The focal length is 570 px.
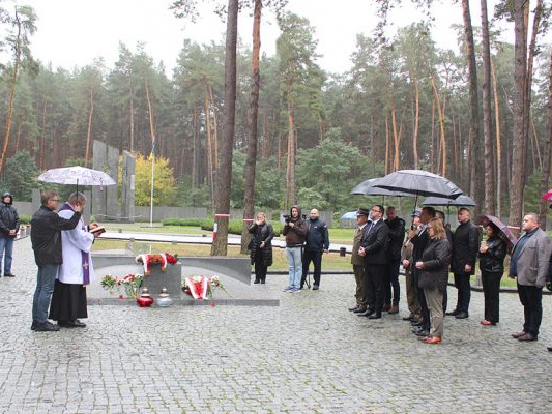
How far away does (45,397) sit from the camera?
460 cm

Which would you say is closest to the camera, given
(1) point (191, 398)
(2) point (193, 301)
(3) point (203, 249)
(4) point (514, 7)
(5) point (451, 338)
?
(1) point (191, 398)

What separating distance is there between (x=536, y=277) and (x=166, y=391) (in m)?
5.28

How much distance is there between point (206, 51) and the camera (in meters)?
52.0

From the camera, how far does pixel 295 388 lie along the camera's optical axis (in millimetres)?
5153

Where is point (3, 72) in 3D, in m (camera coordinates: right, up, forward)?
(-20.52, 10.11, 42.74)

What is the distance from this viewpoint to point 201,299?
383 inches

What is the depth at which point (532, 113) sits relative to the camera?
55684 mm

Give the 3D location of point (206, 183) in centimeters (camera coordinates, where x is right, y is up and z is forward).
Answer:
(-756, 254, 6223)

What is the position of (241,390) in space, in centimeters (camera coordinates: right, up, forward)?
(-30, -162, 503)

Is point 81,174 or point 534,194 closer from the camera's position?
point 81,174

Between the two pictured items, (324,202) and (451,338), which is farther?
(324,202)

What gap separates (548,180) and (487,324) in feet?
40.2

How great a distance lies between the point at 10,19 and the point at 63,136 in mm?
29313

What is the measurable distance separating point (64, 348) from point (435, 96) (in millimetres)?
45831

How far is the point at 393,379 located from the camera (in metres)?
5.60

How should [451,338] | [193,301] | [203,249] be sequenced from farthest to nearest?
1. [203,249]
2. [193,301]
3. [451,338]

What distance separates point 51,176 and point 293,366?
7.88 meters

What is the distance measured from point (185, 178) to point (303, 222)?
56.6 meters

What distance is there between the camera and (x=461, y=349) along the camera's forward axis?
7092mm

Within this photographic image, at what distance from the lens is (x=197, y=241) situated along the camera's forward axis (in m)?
24.5

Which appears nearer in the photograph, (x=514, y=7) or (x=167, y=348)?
(x=167, y=348)

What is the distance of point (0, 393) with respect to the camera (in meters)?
4.67
